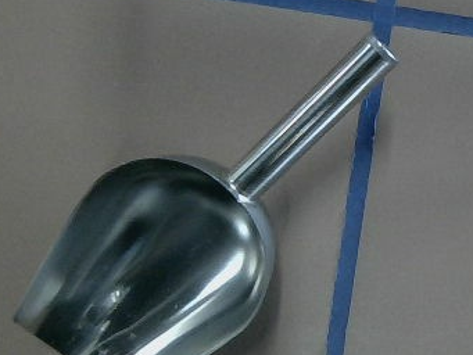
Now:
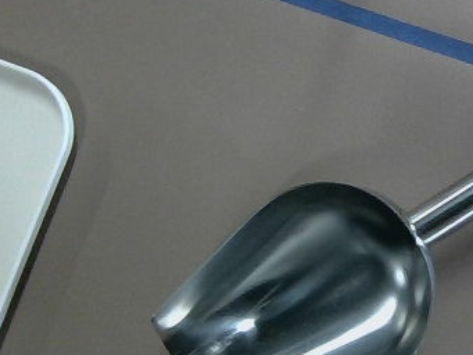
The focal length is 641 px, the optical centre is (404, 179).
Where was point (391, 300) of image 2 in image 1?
[238, 250]
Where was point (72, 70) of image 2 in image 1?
out of view
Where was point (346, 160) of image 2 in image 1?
[171, 125]
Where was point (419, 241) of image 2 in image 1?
[242, 198]
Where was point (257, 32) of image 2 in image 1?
[50, 13]
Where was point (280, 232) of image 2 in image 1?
[115, 211]
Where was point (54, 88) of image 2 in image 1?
out of view
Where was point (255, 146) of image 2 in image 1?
[78, 129]
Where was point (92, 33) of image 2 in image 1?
out of view
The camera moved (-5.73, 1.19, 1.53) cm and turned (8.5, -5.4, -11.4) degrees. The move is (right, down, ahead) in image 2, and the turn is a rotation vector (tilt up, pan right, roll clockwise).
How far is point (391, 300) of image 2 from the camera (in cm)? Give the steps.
In image 1: (238, 250)
Lens distortion: small
Corrected for the turn = (238, 250) rotated by (-8.5, 5.4, 11.4) degrees = (278, 317)
Disparity in x = 278 - 391 = -113 px
Pixels from centre = 278 - 404 = -126 px
Depth = (focal length * move right - pixels from centre * move ahead) / disparity = (641 * (-5.73) - (-126) * 1.53) / (-113) = (-3672.93 - (-192.78)) / (-113) = -3480.15 / (-113) = 30.8 cm
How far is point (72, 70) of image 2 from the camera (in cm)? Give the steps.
In image 1: out of view, so can't triangulate
Depth by eye ~ 35.0 cm
